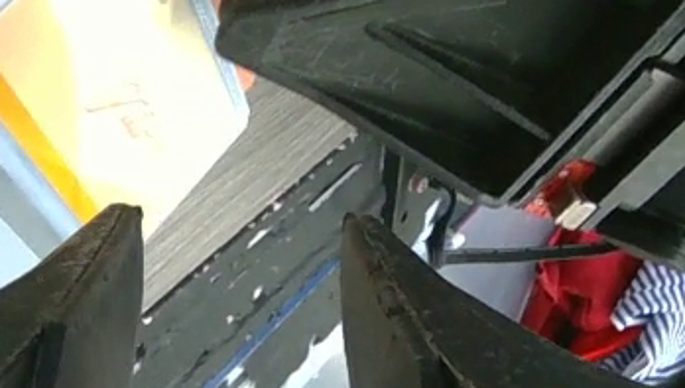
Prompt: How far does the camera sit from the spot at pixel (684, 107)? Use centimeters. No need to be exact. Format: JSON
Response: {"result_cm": 19}

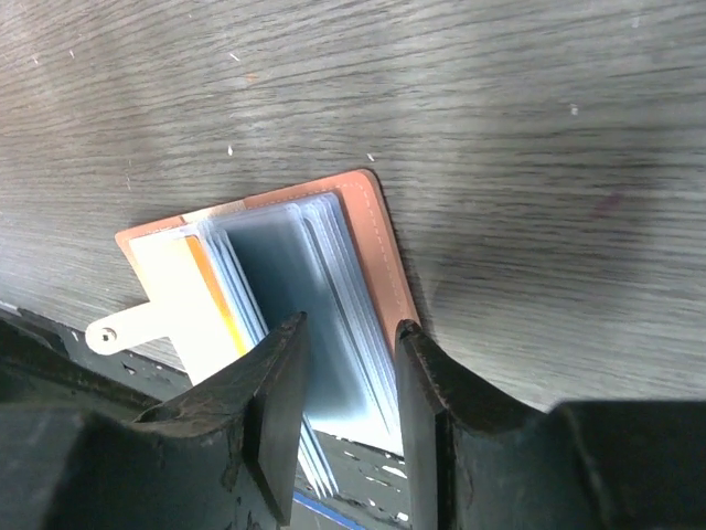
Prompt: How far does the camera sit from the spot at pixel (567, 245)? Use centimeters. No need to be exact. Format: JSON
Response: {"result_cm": 12}

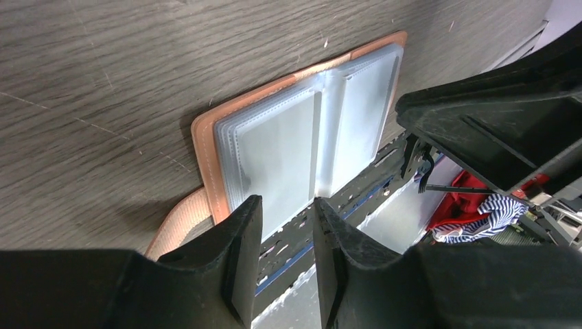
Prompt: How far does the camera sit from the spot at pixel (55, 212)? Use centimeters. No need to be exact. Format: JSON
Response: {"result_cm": 10}

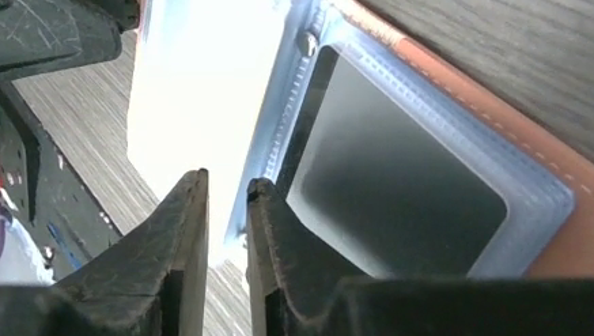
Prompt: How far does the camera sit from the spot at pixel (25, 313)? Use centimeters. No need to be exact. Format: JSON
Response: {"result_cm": 3}

